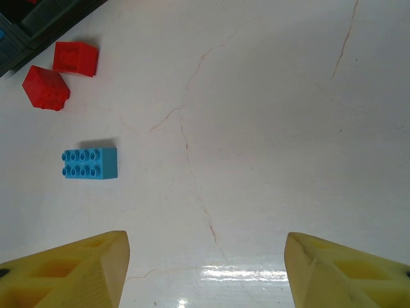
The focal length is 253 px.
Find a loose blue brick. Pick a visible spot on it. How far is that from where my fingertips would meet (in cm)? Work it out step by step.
Where the fingertips would meet: pixel (207, 244), depth ≈ 9.4 cm
Loose blue brick: pixel (90, 163), depth ≈ 25.6 cm
Forward = object depth - fingertip depth = 25.6 - 9.4 = 16.2 cm
Right of the fingertips ≈ -11.7 cm
Down from the fingertips ≈ -2.4 cm
Total distance = sqrt(forward^2 + right^2 + down^2) = sqrt(16.2^2 + (-11.7)^2 + (-2.4)^2) = 20.1 cm
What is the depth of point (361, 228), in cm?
15.5
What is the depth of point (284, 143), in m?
0.178
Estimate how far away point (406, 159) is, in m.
0.144
